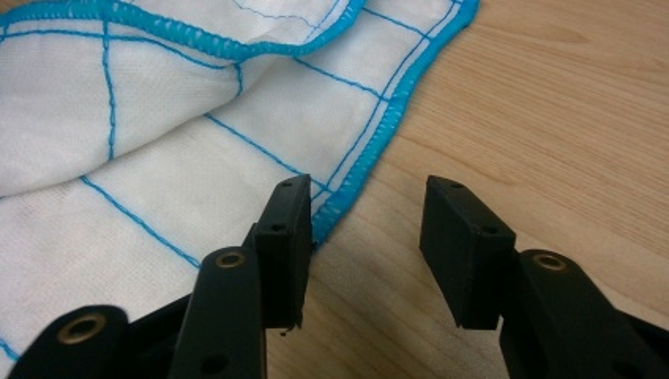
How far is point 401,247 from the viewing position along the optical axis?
0.112m

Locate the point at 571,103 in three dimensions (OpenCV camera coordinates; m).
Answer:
(0.099, -0.035, 0.141)

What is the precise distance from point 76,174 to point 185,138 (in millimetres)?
40

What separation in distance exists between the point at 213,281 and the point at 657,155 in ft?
0.528

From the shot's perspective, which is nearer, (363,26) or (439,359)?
(439,359)

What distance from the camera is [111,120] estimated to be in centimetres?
12.0

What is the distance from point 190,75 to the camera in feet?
0.394

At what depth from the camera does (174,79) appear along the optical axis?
118mm

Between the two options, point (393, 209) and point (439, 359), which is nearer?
point (439, 359)

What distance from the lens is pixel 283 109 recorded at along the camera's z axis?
140 mm

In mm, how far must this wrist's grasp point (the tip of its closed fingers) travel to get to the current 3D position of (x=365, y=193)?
11

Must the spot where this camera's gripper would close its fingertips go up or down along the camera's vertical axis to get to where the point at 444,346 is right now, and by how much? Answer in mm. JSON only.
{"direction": "down", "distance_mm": 38}

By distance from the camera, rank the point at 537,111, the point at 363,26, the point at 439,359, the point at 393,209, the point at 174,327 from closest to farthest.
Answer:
the point at 174,327 < the point at 439,359 < the point at 393,209 < the point at 537,111 < the point at 363,26

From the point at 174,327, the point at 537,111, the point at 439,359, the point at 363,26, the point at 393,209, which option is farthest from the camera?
the point at 363,26

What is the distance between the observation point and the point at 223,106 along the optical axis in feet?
0.464

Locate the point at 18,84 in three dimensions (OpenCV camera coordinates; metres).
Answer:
(-0.105, -0.035, 0.114)

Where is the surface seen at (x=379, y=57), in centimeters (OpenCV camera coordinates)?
(2.1, -5.9, 15.4)

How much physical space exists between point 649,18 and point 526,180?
0.124 meters

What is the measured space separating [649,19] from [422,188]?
6.04 inches

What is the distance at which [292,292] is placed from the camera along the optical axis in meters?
0.072

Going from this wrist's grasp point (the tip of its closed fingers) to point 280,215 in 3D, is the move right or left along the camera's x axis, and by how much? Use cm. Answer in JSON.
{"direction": "left", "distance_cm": 2.1}

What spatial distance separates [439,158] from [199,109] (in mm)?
93

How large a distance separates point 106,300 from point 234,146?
0.066 metres

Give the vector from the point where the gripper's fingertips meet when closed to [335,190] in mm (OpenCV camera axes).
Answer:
(-8, -6, 10)

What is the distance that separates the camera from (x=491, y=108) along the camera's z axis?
5.51 inches

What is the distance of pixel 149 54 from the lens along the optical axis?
0.382 feet

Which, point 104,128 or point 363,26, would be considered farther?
point 363,26
